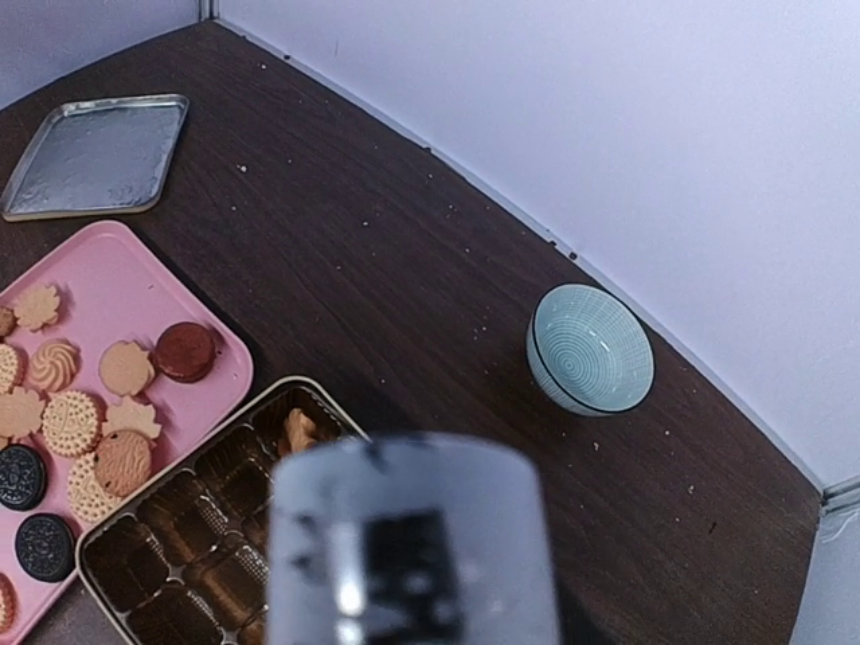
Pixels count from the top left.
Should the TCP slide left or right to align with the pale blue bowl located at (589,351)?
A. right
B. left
A
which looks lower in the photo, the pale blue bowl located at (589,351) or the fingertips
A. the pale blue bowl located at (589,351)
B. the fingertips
B
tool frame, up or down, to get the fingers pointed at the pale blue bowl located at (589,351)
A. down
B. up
A
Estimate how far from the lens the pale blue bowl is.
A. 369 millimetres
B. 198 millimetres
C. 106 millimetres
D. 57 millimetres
A
